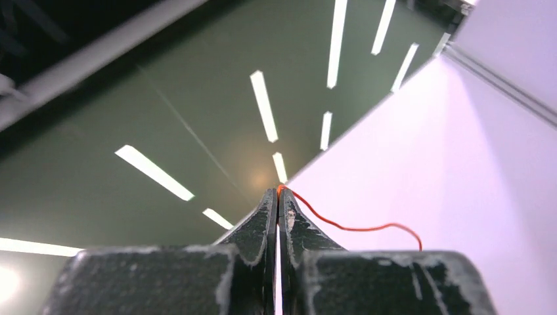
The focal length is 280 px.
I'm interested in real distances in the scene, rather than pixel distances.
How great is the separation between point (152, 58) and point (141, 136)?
0.379 m

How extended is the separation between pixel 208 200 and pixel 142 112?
18.70 inches

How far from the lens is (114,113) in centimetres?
117.0

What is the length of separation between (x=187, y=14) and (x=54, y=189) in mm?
933

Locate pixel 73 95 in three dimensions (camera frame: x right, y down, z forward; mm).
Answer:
(-888, -267, 1193)

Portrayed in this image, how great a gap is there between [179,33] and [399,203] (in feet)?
3.863

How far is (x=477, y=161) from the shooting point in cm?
80.0

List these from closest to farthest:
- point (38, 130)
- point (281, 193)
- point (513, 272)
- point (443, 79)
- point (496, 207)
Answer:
1. point (281, 193)
2. point (513, 272)
3. point (496, 207)
4. point (443, 79)
5. point (38, 130)

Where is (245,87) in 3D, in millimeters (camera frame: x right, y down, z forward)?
(-157, -299, 1202)

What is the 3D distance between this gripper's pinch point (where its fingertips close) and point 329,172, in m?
0.684

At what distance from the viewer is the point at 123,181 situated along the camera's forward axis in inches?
42.48

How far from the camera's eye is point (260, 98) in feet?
3.888

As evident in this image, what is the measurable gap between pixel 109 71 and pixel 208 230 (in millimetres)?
833

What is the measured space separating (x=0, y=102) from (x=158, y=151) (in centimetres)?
61.5

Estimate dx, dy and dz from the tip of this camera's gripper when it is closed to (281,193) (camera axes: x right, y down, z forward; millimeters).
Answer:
(1, -2, -16)

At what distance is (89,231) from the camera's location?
40.25 inches

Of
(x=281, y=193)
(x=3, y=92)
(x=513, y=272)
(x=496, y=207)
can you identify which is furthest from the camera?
(x=3, y=92)

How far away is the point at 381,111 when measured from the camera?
877 mm

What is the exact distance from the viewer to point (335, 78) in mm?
1214

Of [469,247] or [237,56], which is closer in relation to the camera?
[469,247]

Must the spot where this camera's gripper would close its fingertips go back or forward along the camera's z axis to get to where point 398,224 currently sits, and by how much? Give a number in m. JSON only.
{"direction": "forward", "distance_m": 0.606}

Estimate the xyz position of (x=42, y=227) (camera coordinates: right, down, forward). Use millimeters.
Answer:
(-883, 254, 1030)

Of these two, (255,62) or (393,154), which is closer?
(393,154)

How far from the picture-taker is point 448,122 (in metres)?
0.850

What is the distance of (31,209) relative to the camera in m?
1.050

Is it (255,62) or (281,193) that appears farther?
(255,62)

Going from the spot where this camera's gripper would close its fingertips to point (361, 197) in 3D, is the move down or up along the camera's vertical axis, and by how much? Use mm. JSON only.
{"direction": "down", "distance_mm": 91}
